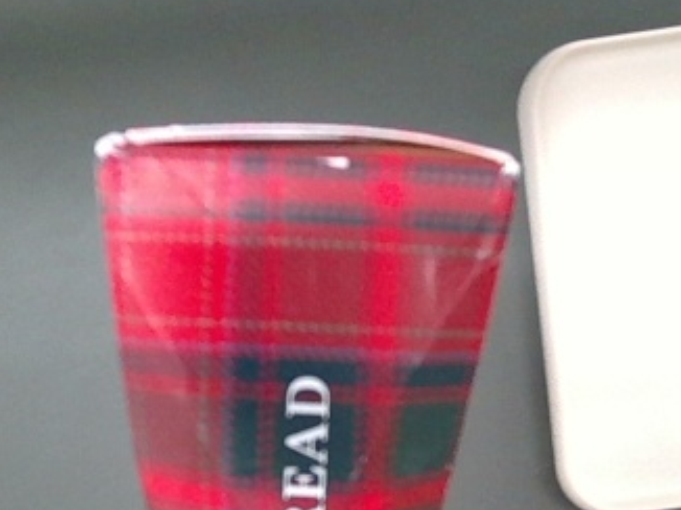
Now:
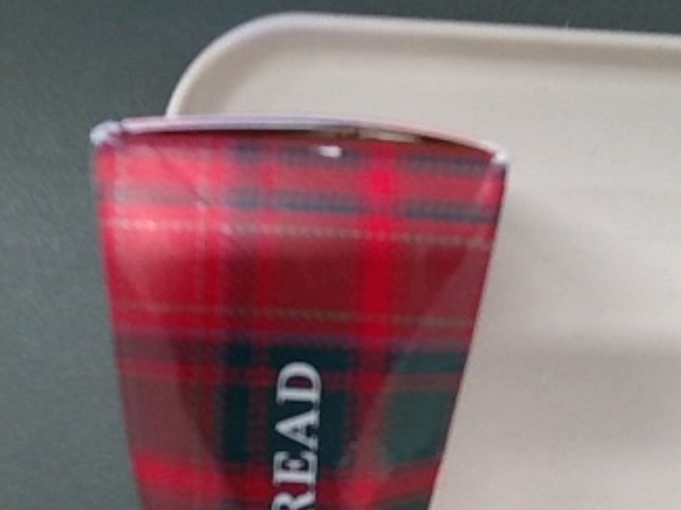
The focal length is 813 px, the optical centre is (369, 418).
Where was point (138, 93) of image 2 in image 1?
[499, 87]
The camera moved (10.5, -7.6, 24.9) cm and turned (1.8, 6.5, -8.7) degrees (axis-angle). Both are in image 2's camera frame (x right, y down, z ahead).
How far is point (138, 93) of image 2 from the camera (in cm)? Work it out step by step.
Match in image 1: (499, 87)
Lens distortion: small
Corrected for the turn = (499, 87) rotated by (-1.8, -6.5, 8.7) degrees = (450, 137)
Shift in x = 450 − 138 = 312 px
Pixels from centre = 450 − 369 = 81 px
Depth = (focal length × move right − pixels from centre × move ahead) / shift = (813 × 10.5 − 81 × 24.9) / 312 = (8536.5 − 2016.9) / 312 = 6519.6 / 312 = 20.9 cm
